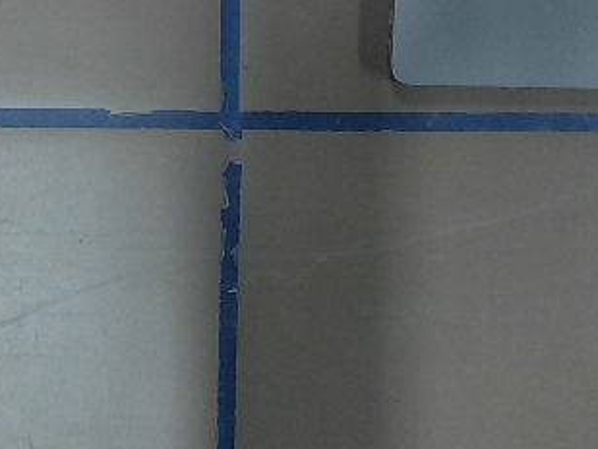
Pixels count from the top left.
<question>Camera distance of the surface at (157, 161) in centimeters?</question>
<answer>46.2 cm</answer>
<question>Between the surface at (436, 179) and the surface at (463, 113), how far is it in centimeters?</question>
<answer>3.7 cm</answer>
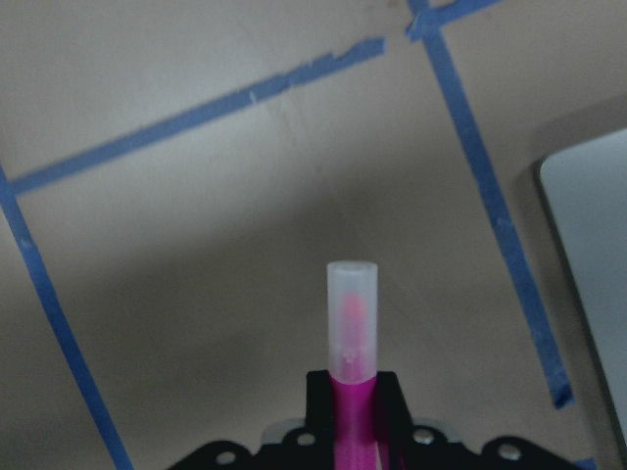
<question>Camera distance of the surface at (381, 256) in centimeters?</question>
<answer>21.2 cm</answer>
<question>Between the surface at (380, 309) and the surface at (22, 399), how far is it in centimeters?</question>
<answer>19.9 cm</answer>
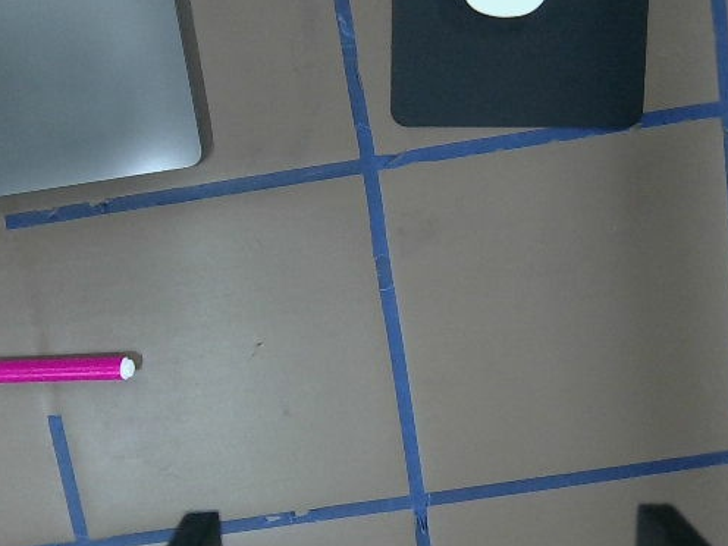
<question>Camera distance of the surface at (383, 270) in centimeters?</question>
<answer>46.4 cm</answer>
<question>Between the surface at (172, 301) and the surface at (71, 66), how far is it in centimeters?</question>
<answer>16.6 cm</answer>
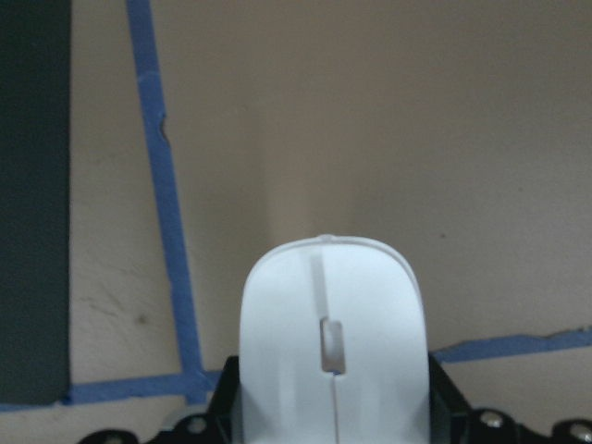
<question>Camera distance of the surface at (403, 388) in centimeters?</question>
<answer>12.8 cm</answer>
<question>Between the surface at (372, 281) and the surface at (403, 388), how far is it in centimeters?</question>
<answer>3.4 cm</answer>
